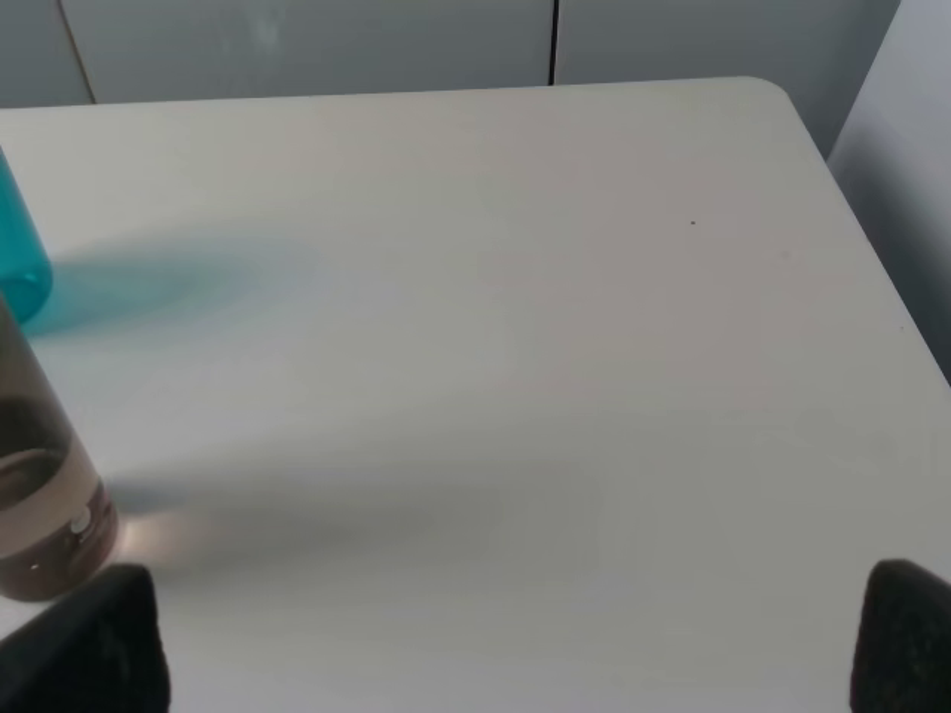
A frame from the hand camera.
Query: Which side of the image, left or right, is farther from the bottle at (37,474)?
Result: Right
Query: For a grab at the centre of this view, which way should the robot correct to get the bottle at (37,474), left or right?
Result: Left
